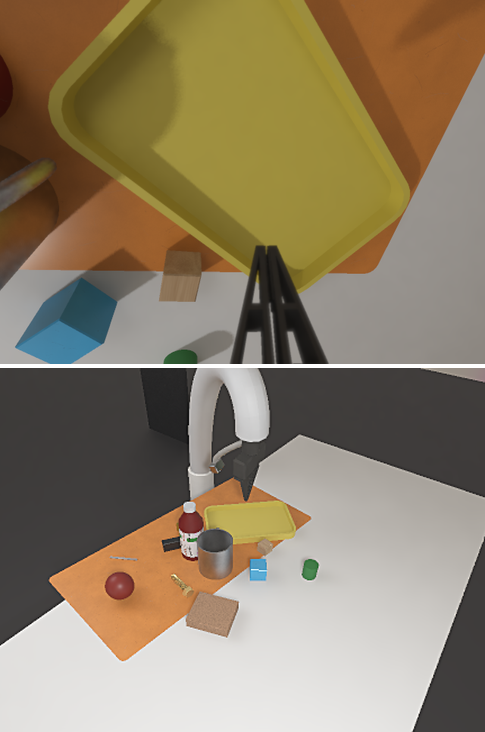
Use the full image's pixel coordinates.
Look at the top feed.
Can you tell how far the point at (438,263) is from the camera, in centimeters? 30.4 cm
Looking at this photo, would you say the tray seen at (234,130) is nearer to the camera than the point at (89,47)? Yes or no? no
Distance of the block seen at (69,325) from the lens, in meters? 0.190 m
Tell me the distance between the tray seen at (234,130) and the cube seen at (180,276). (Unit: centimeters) 12.4 cm
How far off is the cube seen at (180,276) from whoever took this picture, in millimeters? 203 mm
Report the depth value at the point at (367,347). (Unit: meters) 0.356 m
